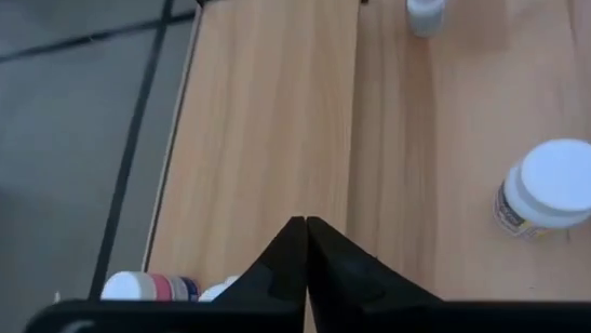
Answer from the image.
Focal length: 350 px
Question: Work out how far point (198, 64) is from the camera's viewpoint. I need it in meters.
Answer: 0.418 m

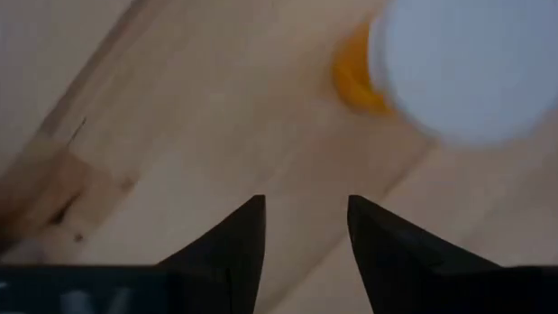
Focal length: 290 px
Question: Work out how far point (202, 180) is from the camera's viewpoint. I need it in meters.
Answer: 0.139 m

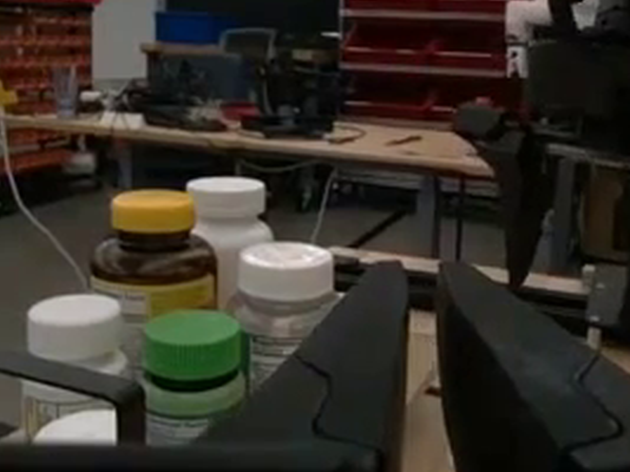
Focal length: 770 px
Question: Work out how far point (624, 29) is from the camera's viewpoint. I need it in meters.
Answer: 0.385 m

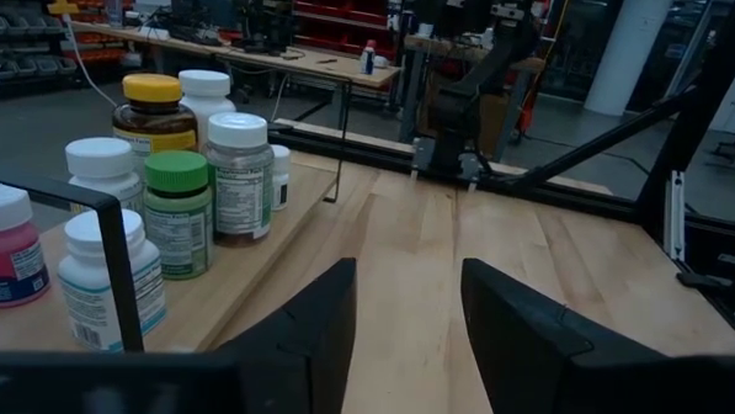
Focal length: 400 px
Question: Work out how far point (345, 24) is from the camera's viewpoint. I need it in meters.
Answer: 3.811 m

